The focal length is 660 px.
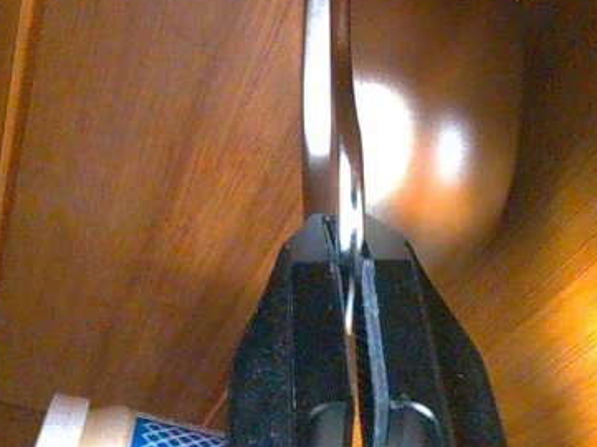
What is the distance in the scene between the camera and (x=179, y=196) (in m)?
0.35

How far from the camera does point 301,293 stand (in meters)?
0.09

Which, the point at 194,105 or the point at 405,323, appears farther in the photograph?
the point at 194,105

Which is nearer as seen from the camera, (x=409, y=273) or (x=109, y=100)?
(x=409, y=273)

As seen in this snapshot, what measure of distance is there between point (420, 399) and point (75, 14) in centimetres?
24.7

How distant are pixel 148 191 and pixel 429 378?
0.960ft

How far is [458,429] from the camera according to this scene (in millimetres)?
71

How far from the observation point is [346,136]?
9.8 cm

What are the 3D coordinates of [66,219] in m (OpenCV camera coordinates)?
(-0.133, -0.003, 0.372)

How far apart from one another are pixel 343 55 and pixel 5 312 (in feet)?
1.34

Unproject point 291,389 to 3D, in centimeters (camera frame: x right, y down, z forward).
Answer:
(-0.1, 1.9, 7.4)

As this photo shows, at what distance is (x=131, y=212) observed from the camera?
1.191ft

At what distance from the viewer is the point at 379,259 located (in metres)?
0.09

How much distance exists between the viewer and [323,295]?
0.09 meters

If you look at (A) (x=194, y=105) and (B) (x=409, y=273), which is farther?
(A) (x=194, y=105)

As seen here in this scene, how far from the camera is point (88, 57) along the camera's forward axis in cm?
28.5
